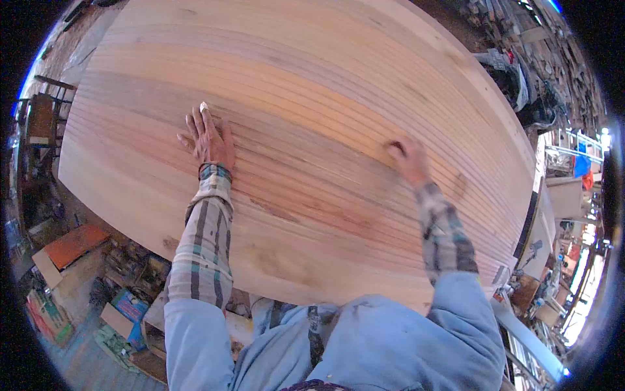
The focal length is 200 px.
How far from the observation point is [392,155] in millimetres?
467

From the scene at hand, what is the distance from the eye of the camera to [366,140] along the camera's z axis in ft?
1.496

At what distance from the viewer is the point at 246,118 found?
39.9 centimetres

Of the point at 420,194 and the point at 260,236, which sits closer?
the point at 420,194

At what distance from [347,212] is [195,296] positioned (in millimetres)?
371

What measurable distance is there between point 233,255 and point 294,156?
0.282 metres

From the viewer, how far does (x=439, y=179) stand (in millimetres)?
502

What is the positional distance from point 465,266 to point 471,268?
1.7 centimetres

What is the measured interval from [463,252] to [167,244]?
681 millimetres

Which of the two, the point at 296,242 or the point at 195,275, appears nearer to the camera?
the point at 195,275

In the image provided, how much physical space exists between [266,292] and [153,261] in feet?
1.048

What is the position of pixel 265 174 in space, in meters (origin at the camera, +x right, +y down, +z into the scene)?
(-0.103, -0.048, 0.431)

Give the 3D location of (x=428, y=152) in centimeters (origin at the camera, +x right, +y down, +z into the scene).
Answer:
(32.2, -12.2, 48.1)

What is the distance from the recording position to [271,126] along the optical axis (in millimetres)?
412

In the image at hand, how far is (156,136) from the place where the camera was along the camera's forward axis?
1.182ft

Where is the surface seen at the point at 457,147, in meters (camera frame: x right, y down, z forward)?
(0.456, -0.155, 0.498)

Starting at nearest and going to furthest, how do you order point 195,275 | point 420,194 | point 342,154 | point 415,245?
point 195,275 < point 420,194 < point 342,154 < point 415,245

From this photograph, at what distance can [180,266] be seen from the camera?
0.778 ft

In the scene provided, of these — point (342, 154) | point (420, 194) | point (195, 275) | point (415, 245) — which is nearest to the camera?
point (195, 275)

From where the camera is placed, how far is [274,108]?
1.332ft

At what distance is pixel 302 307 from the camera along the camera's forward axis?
471 millimetres

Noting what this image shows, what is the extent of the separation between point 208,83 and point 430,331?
62.2 cm
